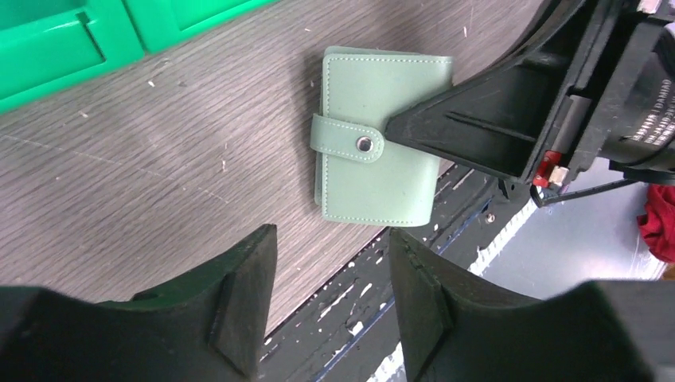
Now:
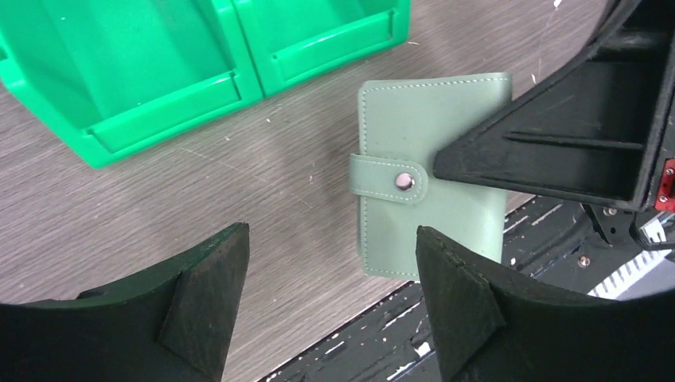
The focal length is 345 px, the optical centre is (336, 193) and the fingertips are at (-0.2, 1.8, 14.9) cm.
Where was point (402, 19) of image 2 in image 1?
out of view
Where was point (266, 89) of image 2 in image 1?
[149, 43]
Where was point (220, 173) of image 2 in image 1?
[81, 170]
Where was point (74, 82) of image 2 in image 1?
out of view
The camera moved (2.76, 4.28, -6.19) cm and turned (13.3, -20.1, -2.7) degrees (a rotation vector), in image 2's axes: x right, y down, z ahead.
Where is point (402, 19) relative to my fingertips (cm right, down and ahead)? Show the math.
Match in image 1: out of view, so can't triangulate
Depth by eye ≈ 24.9 cm
Right of the camera = (x - centre x) * depth / focal length = (402 - 336) * 24.9 / 345 = 4.8 cm
Down from the camera = (y - centre y) * depth / focal length = (19 - 193) * 24.9 / 345 = -12.6 cm
From the fingertips = (right, down, depth) - fingertips = (4.8, -12.6, 24.9) - (-0.2, 1.8, 14.9) = (5.0, -14.4, 10.0) cm
If I closed now, would that point be between the fingertips? no
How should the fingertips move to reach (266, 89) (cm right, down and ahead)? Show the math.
Match in image 1: (149, 43)
Lens distortion: small
Without the rotation = (149, 43) rotated by (-13.3, 20.1, 2.7) degrees = (297, 137)
Shift in y = 137 - 89 = 48 px
Pixels from centre = 137 - 193 = -56 px
Depth = (focal length * move down - pixels from centre * move ahead) / shift = (345 * 4.28 - (-56) * (-6.19)) / 48 = (1476.6 - 346.64) / 48 = 1129.96 / 48 = 23.5 cm
Right of the camera = (x - centre x) * depth / focal length = (266 - 336) * 23.5 / 345 = -4.8 cm
Down from the camera = (y - centre y) * depth / focal length = (89 - 193) * 23.5 / 345 = -7.1 cm
From the fingertips = (right, down, depth) - fingertips = (-4.8, -7.1, 23.5) - (-0.2, 1.8, 14.9) = (-4.6, -8.9, 8.6) cm
If I closed now, would that point be between the fingertips? no
